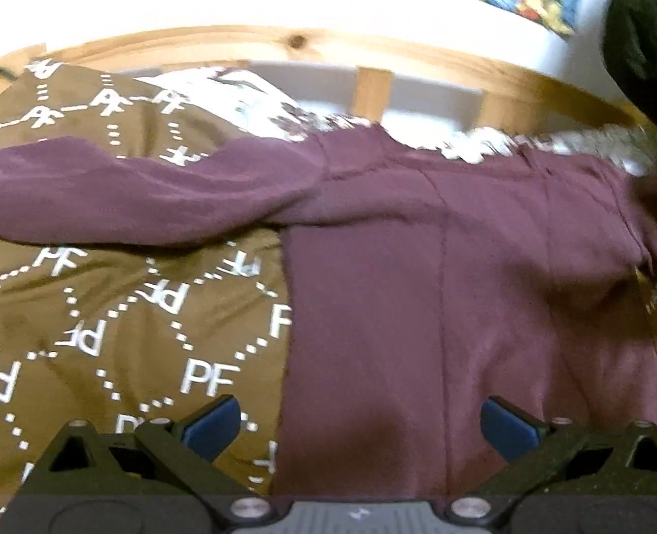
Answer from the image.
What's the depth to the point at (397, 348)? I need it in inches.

I'd estimate 10.1 in.

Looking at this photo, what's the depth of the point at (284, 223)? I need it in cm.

I'd estimate 32.3 cm.

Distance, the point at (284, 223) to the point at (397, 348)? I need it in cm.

About 14.4 cm, straight-line.

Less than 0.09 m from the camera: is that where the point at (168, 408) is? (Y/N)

N

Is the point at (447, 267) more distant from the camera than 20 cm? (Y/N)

Y

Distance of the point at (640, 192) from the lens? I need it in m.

0.335 m or so.

